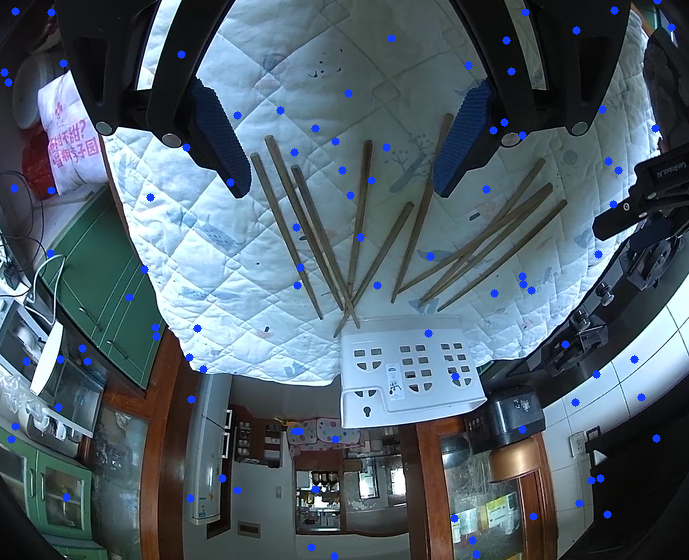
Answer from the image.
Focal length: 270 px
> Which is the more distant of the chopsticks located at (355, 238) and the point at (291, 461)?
point at (291, 461)
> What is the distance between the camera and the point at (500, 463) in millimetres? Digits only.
705
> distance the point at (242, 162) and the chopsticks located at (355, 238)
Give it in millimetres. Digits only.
187
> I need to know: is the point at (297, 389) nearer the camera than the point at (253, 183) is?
no
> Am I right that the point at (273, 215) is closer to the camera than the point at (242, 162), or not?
no
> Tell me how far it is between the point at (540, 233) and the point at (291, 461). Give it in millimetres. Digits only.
4512
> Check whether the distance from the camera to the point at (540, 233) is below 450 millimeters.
yes
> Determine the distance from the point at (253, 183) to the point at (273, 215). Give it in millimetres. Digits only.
37
